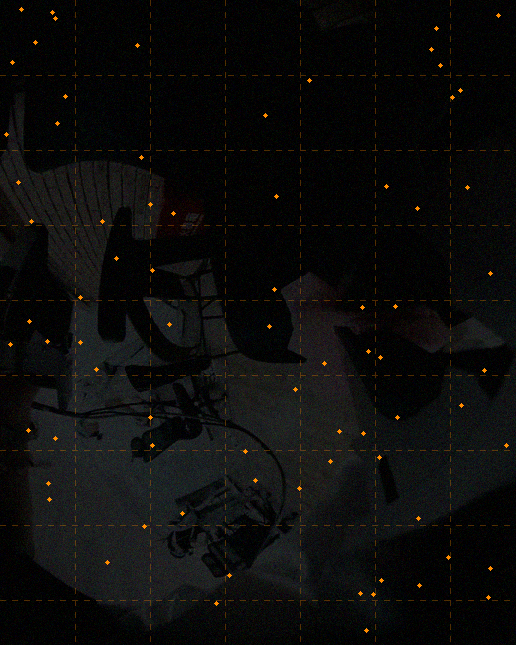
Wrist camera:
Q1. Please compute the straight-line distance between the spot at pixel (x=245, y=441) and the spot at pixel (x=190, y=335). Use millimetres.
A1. As the crow flies, the spot at pixel (x=245, y=441) to the spot at pixel (x=190, y=335) is 1504 mm.

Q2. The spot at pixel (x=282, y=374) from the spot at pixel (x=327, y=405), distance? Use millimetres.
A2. The direct distance between the spot at pixel (x=282, y=374) and the spot at pixel (x=327, y=405) works out to 320 mm.

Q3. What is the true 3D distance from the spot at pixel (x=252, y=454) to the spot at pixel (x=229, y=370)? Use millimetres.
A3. Straight-line distance, the spot at pixel (x=252, y=454) to the spot at pixel (x=229, y=370): 1050 mm.

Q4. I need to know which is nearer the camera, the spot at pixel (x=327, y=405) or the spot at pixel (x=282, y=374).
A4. When the spot at pixel (x=327, y=405) and the spot at pixel (x=282, y=374) are compared by distance to the camera, the closer is the spot at pixel (x=327, y=405).

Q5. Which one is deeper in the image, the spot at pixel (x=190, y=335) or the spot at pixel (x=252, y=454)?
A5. Comparing the spot at pixel (x=190, y=335) and the spot at pixel (x=252, y=454), the more distant object is the spot at pixel (x=252, y=454).

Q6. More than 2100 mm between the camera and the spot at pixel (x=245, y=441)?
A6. no

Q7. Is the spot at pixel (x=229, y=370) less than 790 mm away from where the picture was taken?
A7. no

